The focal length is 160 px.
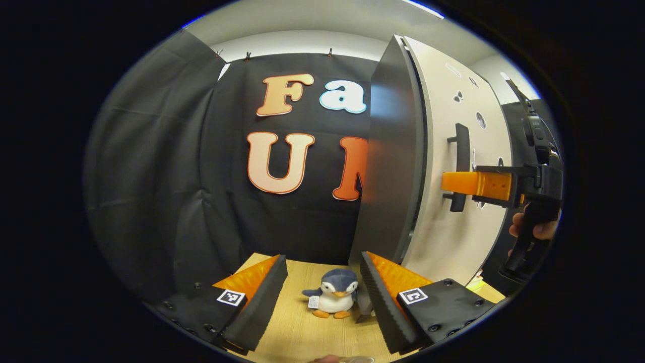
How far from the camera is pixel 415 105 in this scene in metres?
0.218

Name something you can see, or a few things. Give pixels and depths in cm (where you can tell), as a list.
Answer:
- cabinet (390, 166): 33.2 cm
- desk (302, 332)
- handle (459, 166)
- toy penguin (332, 299): 33.9 cm
- bottle (355, 359)

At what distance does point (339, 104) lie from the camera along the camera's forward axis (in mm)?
703

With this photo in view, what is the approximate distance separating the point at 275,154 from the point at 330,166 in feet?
0.851

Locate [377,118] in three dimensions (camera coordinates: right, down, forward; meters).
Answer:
(0.178, -0.233, 0.449)

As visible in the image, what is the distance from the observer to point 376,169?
1.437 ft

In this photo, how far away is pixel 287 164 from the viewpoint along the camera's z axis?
69.9 cm

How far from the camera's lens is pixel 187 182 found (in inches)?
22.08

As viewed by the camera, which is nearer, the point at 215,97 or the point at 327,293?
the point at 327,293

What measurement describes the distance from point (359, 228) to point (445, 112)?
46.9 cm

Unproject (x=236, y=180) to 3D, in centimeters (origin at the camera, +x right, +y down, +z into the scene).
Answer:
(-42.4, -1.8, 72.8)

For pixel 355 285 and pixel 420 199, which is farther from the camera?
pixel 355 285

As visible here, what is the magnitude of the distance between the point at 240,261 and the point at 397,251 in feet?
2.976

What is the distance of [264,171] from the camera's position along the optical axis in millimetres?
702

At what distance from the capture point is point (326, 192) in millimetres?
691

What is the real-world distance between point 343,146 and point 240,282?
659 mm

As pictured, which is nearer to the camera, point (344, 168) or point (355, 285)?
point (355, 285)

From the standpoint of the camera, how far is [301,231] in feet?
2.330
